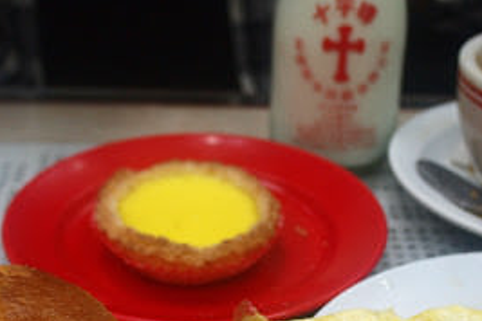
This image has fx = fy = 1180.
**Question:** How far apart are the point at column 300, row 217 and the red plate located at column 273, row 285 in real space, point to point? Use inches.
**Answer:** 2.0

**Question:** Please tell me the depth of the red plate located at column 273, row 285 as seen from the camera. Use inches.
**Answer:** 17.7

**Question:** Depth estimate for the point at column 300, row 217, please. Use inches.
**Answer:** 19.3

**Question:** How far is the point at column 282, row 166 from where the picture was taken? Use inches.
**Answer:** 20.3

